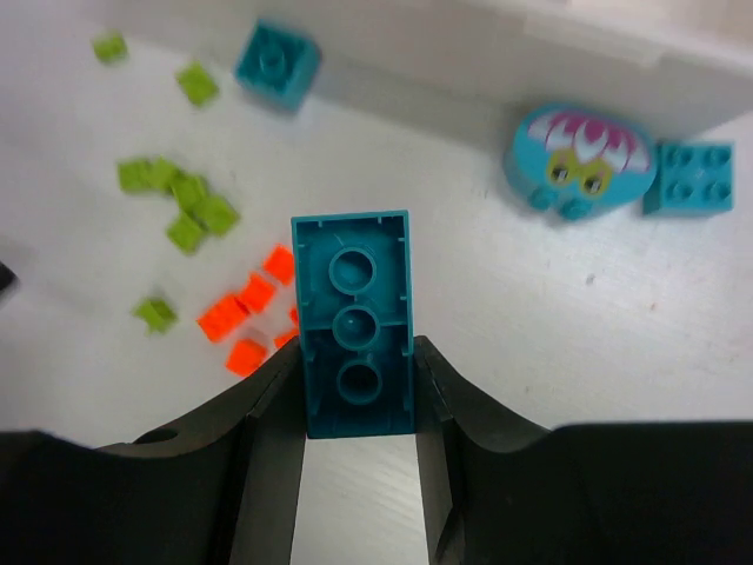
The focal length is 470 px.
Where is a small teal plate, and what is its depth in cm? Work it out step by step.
Location: (693, 177)
Edge pixels: (688, 143), (688, 215)
Apparent size = 215 - 143 = 72 px
True size ≈ 3.3 cm
Depth = focal length × true size / apparent size = 470 × 3.3 / 72 = 21.5 cm
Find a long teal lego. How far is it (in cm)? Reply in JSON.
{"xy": [352, 323], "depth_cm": 13.2}
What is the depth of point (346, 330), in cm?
13.1
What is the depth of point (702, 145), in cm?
21.0
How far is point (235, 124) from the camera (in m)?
0.257
